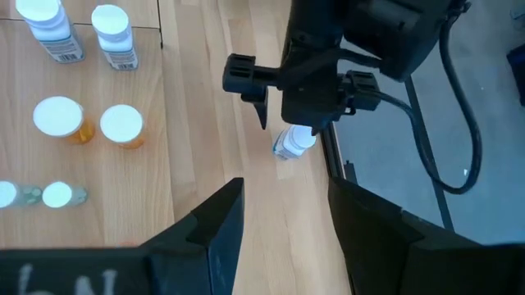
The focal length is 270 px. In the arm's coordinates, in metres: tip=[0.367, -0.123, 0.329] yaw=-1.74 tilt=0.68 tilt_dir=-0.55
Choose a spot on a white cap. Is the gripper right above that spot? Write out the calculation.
White cap: at (120, 120)
Where the gripper would land: (209, 210)
Offset right in the image ≈ -0.114 m
Offset up in the image ≈ 0.098 m
Image right, in the arm's axes = (cos(yaw), sin(yaw)) = (cos(-1.74), sin(-1.74)) = (-0.168, -0.986)
Image up, in the arm's axes = (-sin(yaw), cos(yaw)) = (0.986, -0.168)
Move = offset right × image right + offset up × image up = -0.114 × (-0.168, -0.986) + 0.098 × (0.986, -0.168) = (0.116, 0.096) m
Target = tip + move = (0.367, -0.123) + (0.116, 0.096) = (0.483, -0.027) m
Length of the move = √(0.116² + 0.096²) = 0.151 m
Lined up (within 0.02 m)? 0.151 ≥ 0.02, so no
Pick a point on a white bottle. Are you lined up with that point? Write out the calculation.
White bottle: at (43, 12)
Where the gripper would land: (209, 210)
Offset right in the image ≈ -0.201 m
Offset up in the image ≈ 0.204 m
Image right, in the arm's axes = (cos(yaw), sin(yaw)) = (cos(-1.74), sin(-1.74)) = (-0.168, -0.986)
Image up, in the arm's axes = (-sin(yaw), cos(yaw)) = (0.986, -0.168)
Move = offset right × image right + offset up × image up = -0.201 × (-0.168, -0.986) + 0.204 × (0.986, -0.168) = (0.235, 0.164) m
Target = tip + move = (0.367, -0.123) + (0.235, 0.164) = (0.602, 0.041) m
Length of the move = √(0.235² + 0.164²) = 0.287 m
Lined up (within 0.02 m)? 0.287 ≥ 0.02, so no
